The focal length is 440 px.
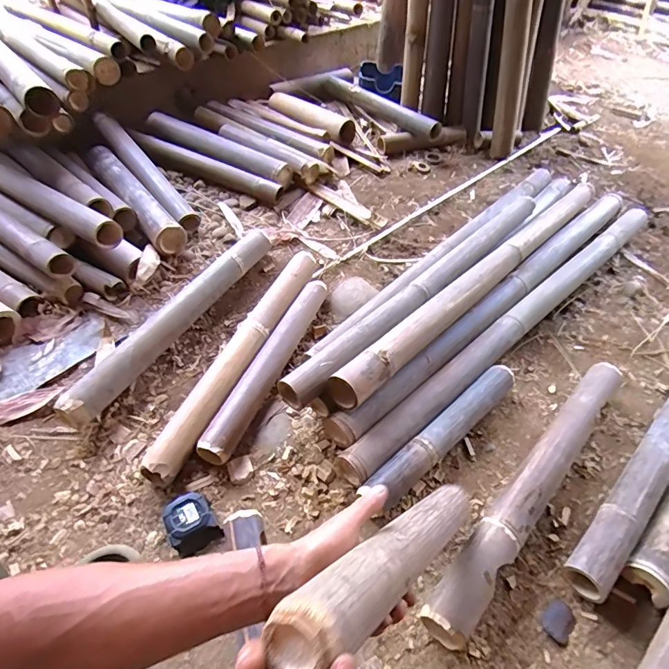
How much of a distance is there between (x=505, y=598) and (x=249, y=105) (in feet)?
5.209

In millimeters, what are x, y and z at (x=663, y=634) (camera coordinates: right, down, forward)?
(429, 392, 573)

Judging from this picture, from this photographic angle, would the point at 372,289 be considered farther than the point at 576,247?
No

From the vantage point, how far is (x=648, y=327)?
40.95 inches

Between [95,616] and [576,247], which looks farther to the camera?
[576,247]

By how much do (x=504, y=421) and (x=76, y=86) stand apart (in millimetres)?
1210

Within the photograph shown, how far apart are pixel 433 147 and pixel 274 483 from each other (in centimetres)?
132.8

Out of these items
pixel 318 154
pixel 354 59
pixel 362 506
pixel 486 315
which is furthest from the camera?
pixel 354 59

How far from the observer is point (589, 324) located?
102.8cm

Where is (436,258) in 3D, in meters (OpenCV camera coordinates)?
(0.238, -0.178, 1.027)

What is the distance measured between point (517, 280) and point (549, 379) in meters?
0.250

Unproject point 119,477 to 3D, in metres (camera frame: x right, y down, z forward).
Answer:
(-0.350, 0.233, 0.717)

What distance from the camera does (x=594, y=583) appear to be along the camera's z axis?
610mm

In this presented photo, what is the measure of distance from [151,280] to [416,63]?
1.196 m

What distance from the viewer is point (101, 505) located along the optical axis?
0.683 meters

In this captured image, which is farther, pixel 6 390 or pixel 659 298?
pixel 659 298

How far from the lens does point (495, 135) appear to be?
152.9cm

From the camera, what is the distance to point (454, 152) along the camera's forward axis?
1604 mm

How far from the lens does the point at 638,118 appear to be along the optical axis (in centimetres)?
193.9

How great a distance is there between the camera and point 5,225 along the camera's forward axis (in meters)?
0.924

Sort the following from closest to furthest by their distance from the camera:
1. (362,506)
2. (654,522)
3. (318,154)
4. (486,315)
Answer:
1. (362,506)
2. (654,522)
3. (486,315)
4. (318,154)

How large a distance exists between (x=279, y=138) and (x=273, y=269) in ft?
1.921

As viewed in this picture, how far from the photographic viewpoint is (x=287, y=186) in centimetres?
130.1
